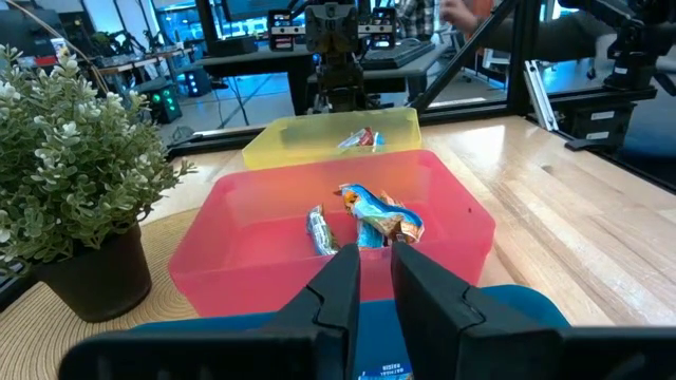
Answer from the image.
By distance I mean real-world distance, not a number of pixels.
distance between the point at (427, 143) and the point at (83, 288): 53.5 centimeters.
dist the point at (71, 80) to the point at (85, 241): 11.8 centimeters.
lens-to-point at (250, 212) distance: 42.8 centimeters.
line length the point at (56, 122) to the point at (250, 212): 22.7 centimeters.
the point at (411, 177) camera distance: 41.6 centimeters.
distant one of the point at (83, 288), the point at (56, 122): The point at (83, 288).
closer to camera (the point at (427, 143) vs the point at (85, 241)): The point at (85, 241).
